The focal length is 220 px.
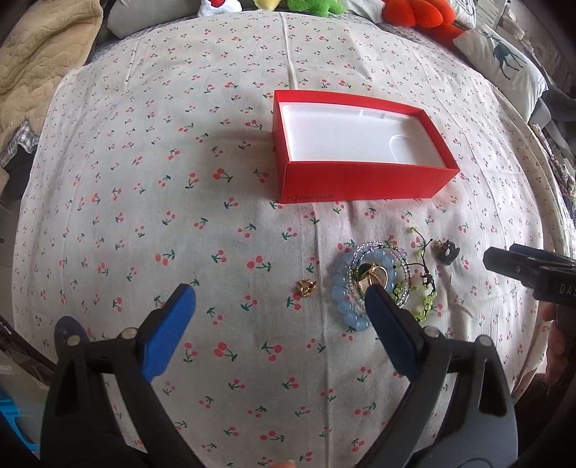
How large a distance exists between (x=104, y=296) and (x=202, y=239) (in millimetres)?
117

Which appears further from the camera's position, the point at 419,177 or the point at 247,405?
the point at 419,177

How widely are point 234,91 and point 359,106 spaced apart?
0.15 metres

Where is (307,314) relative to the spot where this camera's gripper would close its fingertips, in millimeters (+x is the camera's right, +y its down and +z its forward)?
(23, 32, 29)

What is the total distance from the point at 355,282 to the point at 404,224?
8.1cm

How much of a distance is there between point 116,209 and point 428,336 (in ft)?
0.85

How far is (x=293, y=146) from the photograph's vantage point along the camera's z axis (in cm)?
17.4

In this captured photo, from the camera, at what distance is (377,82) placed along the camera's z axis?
0.892 ft

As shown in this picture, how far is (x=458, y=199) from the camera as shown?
0.671ft

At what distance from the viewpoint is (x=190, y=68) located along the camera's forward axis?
0.869ft

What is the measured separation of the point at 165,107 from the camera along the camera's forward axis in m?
0.23

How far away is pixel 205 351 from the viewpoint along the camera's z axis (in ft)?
0.47

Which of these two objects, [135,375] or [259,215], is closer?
[135,375]

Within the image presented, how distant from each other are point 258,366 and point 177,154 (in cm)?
20.8

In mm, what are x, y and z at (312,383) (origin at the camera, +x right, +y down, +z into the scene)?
(25, 117, 135)

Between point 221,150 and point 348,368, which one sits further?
point 221,150

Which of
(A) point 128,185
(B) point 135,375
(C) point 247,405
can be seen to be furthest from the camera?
(A) point 128,185

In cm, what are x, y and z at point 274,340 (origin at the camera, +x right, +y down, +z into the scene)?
(-0.3, 8.4, 15.0)

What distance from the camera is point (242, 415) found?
0.12m

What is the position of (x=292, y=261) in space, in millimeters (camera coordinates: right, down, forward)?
(12, 28, 176)

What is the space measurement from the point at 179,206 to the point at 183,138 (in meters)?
0.08

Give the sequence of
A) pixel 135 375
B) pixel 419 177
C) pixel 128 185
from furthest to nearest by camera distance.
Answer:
pixel 128 185, pixel 419 177, pixel 135 375

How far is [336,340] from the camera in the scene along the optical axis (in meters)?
0.15

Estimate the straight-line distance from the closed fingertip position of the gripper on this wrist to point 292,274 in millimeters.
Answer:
43

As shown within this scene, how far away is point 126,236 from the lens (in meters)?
0.17

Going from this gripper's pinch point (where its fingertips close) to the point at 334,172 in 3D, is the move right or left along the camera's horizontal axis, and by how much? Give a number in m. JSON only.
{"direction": "right", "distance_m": 0.041}

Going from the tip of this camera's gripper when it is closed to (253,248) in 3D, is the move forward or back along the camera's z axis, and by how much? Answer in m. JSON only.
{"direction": "forward", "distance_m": 0.046}
